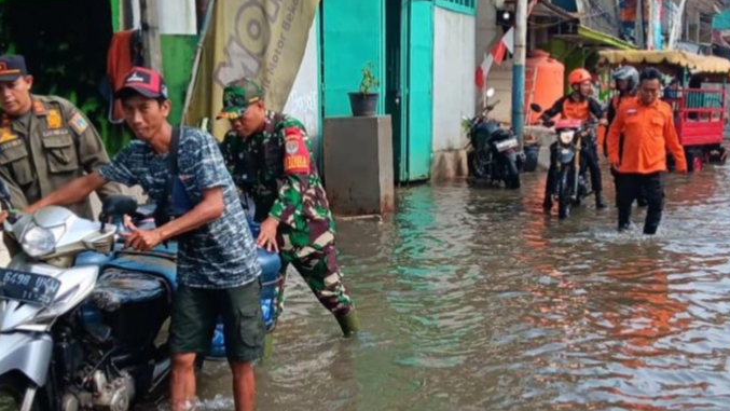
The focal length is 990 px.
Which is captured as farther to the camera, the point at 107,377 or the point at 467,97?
the point at 467,97

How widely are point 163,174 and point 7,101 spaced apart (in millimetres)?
1105

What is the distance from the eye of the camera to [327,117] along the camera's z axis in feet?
42.3

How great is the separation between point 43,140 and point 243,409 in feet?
5.99

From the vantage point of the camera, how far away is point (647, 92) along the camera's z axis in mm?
10028

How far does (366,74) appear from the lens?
12936 millimetres

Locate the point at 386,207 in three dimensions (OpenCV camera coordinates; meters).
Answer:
(0.26, 0.03, 12.38)

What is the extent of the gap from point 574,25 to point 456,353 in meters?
18.5

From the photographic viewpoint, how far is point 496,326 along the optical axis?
664 centimetres

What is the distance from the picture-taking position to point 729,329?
21.5ft

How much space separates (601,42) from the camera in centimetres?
2591

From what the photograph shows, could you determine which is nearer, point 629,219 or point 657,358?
point 657,358

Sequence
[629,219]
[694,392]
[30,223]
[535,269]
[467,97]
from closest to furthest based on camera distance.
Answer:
[30,223] < [694,392] < [535,269] < [629,219] < [467,97]

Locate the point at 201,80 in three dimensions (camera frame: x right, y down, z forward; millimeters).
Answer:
(-1334, -1016, 8079)

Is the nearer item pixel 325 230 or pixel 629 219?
pixel 325 230

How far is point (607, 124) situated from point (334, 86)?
367 cm

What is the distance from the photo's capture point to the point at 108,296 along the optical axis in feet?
14.2

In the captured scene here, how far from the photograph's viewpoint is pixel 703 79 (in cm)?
2173

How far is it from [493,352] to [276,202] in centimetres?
164

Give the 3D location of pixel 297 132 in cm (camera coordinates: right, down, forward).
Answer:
(-37, -40, 546)

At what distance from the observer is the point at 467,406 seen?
4986mm

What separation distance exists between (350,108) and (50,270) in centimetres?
978

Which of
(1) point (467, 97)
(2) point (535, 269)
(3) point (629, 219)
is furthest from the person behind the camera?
(1) point (467, 97)
